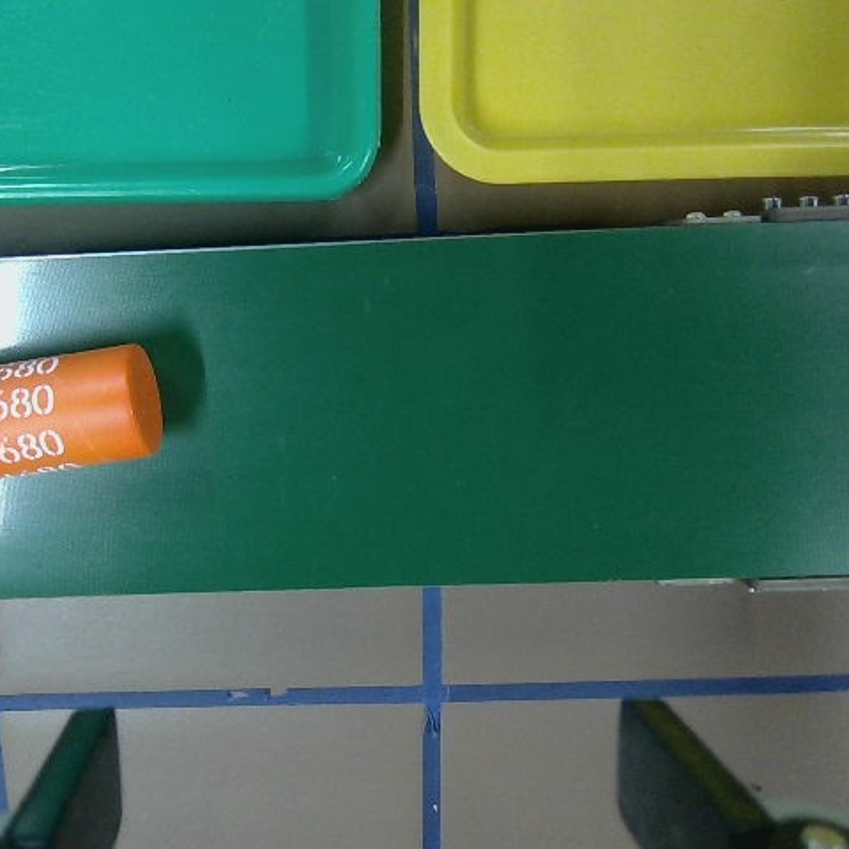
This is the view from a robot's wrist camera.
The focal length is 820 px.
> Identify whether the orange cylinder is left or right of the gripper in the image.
left
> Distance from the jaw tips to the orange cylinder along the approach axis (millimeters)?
166mm
